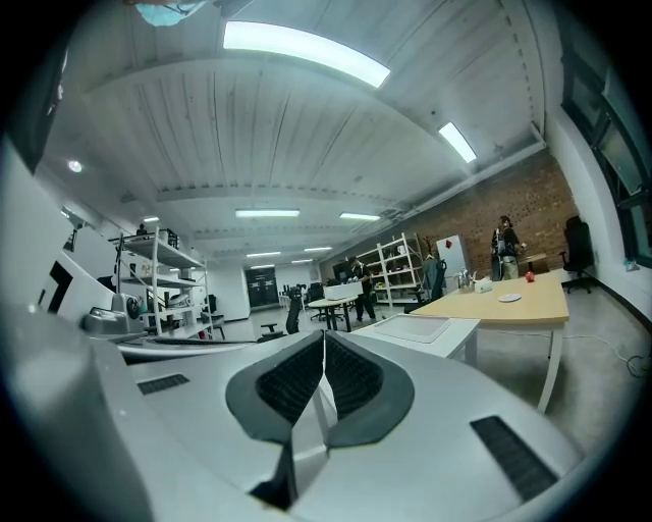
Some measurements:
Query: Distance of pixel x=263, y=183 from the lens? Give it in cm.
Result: About 235.3 centimetres from the camera.
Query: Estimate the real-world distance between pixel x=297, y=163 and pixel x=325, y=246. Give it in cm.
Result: About 416.6 centimetres, straight-line.
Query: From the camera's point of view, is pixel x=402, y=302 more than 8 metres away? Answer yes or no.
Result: No.
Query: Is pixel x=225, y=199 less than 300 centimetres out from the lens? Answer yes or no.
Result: Yes.
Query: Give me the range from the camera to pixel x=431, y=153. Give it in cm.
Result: Its depth is about 208.7 centimetres.
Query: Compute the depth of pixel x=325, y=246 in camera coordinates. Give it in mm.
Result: Approximately 6116 millimetres.
